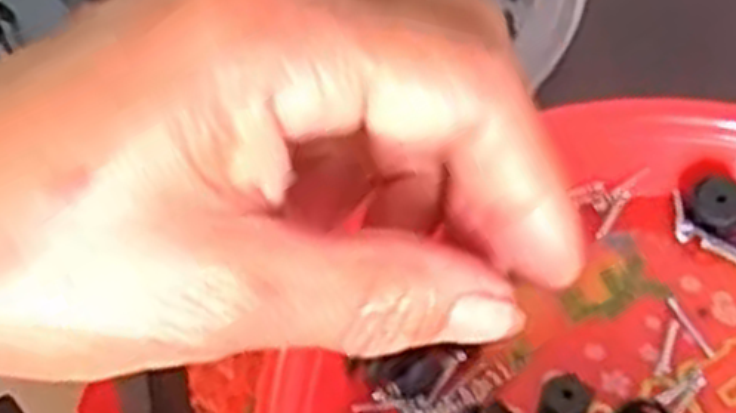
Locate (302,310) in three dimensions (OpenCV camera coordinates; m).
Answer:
(-0.010, 0.017, 0.181)

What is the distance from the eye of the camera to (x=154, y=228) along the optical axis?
173mm

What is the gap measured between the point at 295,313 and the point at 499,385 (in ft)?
0.461

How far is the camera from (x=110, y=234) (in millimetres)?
170

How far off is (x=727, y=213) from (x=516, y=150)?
0.186 meters

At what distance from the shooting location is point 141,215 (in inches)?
6.72

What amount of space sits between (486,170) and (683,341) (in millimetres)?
162

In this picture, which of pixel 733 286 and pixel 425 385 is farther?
pixel 733 286

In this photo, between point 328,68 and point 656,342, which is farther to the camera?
point 656,342

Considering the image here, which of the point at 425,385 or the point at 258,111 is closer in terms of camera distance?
the point at 258,111

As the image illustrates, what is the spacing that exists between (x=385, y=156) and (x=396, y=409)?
0.342ft

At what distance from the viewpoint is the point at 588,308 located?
1.087 ft

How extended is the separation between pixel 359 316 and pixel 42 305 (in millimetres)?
51

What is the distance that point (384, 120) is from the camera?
0.577ft

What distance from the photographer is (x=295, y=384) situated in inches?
10.89

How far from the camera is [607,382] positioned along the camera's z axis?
12.50 inches

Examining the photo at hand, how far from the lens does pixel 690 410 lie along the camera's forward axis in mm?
311

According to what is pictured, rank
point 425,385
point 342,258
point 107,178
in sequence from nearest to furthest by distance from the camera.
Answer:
point 107,178 → point 342,258 → point 425,385

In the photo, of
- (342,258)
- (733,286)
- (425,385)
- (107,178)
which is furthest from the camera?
(733,286)

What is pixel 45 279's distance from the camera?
6.67 inches

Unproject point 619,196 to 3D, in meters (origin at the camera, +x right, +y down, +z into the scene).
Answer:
(0.078, -0.003, 0.358)

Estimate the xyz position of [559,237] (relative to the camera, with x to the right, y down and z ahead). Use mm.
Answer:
(32, 5, 195)
